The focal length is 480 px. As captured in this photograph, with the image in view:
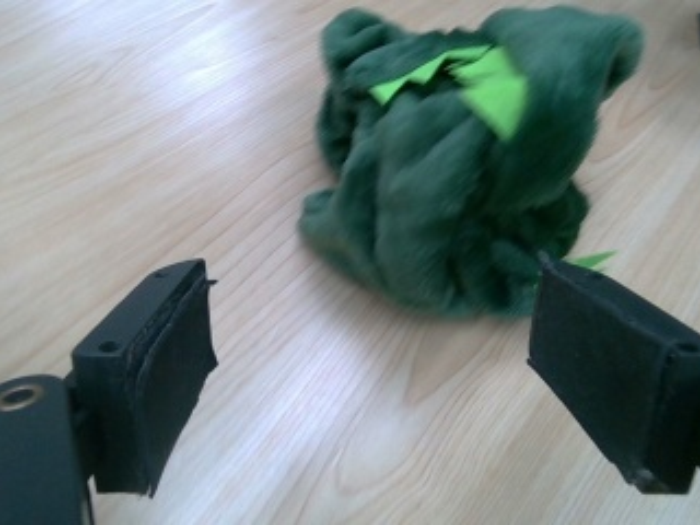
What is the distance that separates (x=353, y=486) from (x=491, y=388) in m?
0.07

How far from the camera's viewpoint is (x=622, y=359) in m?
0.08

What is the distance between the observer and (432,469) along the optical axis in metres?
0.18

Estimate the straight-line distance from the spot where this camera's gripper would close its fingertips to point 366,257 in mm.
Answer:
80

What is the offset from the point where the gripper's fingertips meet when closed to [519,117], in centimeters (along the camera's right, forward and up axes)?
(5.2, 4.3, 5.5)

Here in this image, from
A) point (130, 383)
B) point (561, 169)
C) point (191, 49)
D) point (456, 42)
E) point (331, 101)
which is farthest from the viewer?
point (191, 49)

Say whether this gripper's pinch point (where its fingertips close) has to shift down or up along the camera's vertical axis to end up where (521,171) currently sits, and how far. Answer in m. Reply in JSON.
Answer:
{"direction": "up", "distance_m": 0.039}

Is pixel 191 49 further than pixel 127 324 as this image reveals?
Yes

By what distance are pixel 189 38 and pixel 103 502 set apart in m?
0.28

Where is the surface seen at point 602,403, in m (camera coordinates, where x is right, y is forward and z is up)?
(0.043, 0.083, -0.024)

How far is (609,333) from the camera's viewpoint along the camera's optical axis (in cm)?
8.1

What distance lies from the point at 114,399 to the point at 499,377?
17.3cm

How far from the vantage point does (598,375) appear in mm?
83

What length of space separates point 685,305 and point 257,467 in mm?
209

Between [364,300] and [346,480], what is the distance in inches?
3.03

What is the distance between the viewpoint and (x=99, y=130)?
26.7 centimetres

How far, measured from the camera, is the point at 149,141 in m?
0.27

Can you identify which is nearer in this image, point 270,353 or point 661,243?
point 270,353

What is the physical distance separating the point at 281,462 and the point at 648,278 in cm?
19.3

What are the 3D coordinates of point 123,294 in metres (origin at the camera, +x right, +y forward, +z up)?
(-0.105, 0.214, -0.015)

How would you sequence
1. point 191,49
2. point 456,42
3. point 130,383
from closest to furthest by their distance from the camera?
point 130,383 < point 456,42 < point 191,49

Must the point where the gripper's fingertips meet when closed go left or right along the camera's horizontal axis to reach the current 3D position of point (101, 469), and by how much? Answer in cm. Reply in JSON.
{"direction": "left", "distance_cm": 4.0}

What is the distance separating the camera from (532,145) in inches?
6.36

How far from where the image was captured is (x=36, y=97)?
27.8 cm

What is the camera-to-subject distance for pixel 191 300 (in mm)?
87

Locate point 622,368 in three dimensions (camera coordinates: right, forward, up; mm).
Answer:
(43, 78, -17)

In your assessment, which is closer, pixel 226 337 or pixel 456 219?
pixel 456 219
